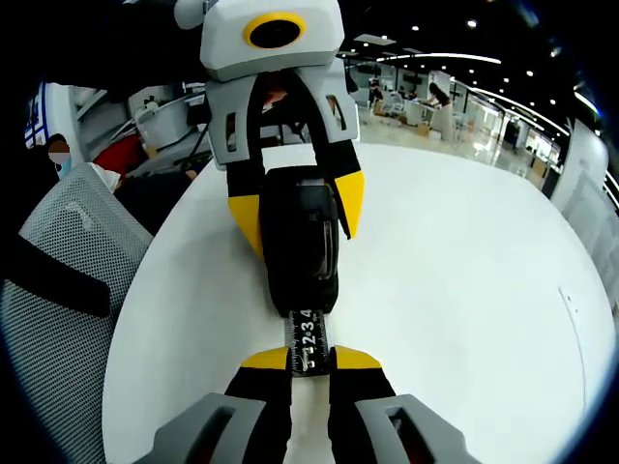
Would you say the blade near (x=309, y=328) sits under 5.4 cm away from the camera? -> no
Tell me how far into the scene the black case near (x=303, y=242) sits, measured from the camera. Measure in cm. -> Roughly 11.1 cm.
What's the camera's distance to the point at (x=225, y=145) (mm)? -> 110 mm from the camera.
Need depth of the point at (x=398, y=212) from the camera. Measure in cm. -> The point at (x=398, y=212) sits about 23.4 cm away.
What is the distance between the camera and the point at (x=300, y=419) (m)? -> Close to 0.095 m.
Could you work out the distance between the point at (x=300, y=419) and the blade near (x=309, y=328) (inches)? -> Straight line: 2.5 in.
